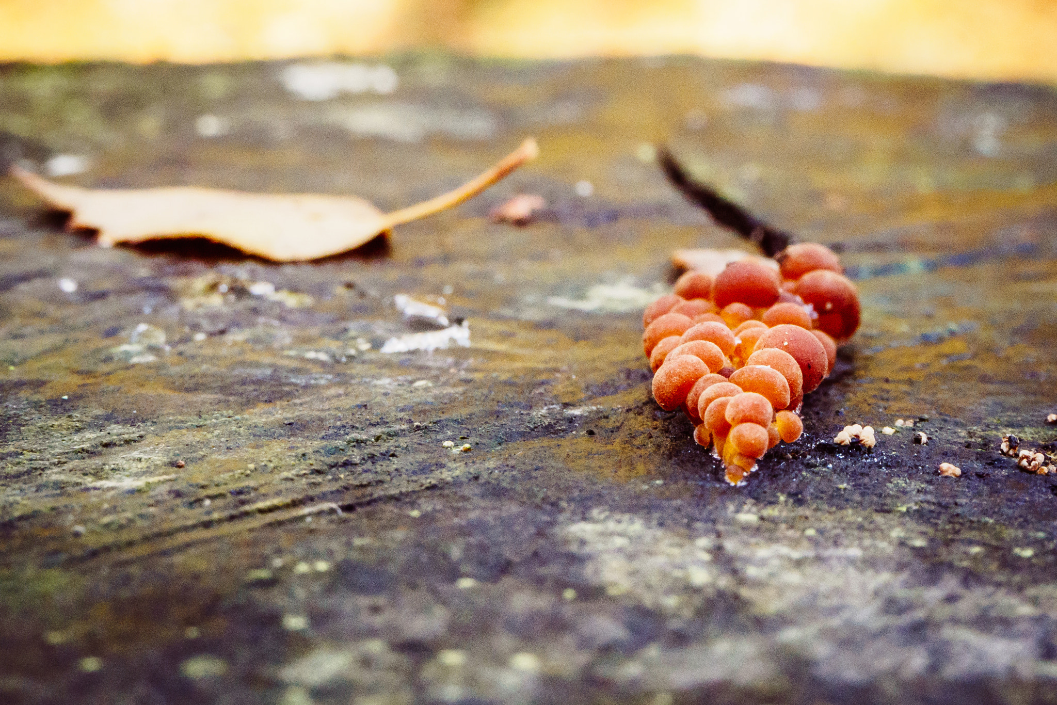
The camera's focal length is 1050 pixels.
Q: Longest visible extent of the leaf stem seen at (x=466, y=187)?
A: 11 mm.
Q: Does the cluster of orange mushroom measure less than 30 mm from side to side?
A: Yep.
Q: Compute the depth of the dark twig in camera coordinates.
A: 80 mm.
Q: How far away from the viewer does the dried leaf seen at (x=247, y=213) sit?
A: 71 mm.
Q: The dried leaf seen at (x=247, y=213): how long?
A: 35 mm.
